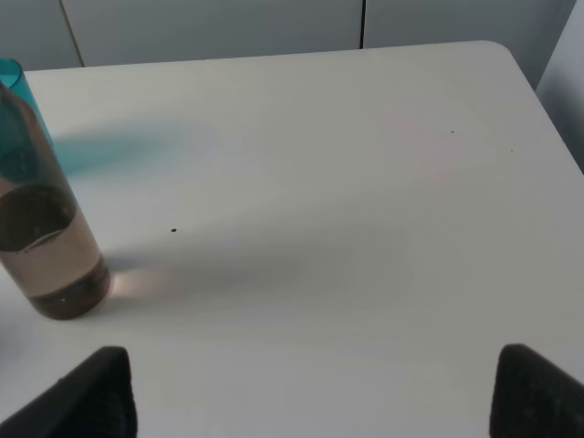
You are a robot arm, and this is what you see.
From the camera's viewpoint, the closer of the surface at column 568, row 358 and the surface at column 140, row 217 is the surface at column 568, row 358.
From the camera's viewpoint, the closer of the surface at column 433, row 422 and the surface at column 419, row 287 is the surface at column 433, row 422.
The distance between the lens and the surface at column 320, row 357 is 16.0 in.
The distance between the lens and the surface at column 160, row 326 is 16.7 in.
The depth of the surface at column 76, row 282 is 16.1 in.
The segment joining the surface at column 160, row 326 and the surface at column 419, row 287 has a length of 8.0 in.
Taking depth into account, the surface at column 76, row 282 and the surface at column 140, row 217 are 4.0 in apart.
